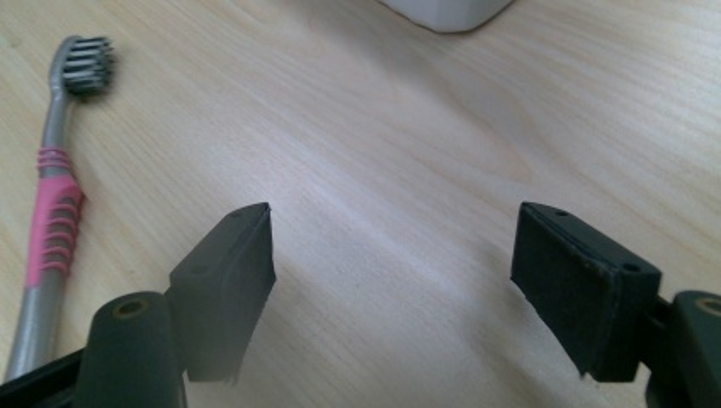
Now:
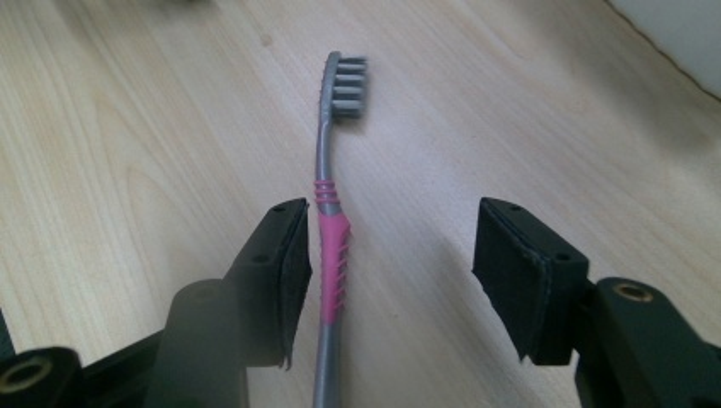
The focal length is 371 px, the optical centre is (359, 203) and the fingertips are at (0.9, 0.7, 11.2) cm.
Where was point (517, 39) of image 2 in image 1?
[261, 9]
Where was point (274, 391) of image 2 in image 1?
out of view
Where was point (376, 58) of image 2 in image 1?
[129, 43]
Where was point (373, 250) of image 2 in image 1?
[111, 211]
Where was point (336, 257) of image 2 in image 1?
[47, 215]
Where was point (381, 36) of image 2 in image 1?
[135, 25]
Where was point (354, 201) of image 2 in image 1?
[94, 168]
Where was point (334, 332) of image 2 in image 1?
[41, 296]
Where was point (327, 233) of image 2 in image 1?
[42, 194]
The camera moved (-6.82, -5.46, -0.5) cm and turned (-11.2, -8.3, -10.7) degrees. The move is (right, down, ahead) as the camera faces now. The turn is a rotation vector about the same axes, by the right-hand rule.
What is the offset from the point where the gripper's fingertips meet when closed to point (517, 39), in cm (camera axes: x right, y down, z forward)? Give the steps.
In image 1: (261, 9)
Lens distortion: small
With the camera's turn undone = (261, 9) rotated by (11.2, 8.3, 10.7) degrees = (356, -101)
Disparity in x = 356 - 517 = -161 px
Pixels from centre = 356 - 359 = -3 px
Depth = (focal length * move right - pixels from centre * move ahead) / disparity = (371 * (-6.82) - (-3) * (-0.5)) / (-161) = (-2530.22 - 1.5) / (-161) = -2531.72 / (-161) = 15.7 cm
Right of the camera = (x - centre x) * depth / focal length = (517 - 359) * 15.7 / 371 = 6.7 cm
Down from the camera = (y - centre y) * depth / focal length = (39 - 203) * 15.7 / 371 = -6.9 cm
From the fingertips = (right, down, depth) - fingertips = (6.7, -6.9, 15.7) - (0.9, 0.7, 11.2) = (5.8, -7.6, 4.5) cm
Is that point where the fingertips would close? no
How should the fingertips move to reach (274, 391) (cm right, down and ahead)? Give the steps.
In image 1: out of view, so can't triangulate
Depth ~ 12.9 cm
Right of the camera = (x - centre x) * depth / focal length = (274 - 359) * 12.9 / 371 = -3.0 cm
Down from the camera = (y - centre y) * depth / focal length = (391 - 203) * 12.9 / 371 = 6.5 cm
From the fingertips = (right, down, depth) - fingertips = (-3.0, 6.5, 12.9) - (0.9, 0.7, 11.2) = (-3.9, 5.8, 1.7) cm
Is that point where the fingertips would close? no
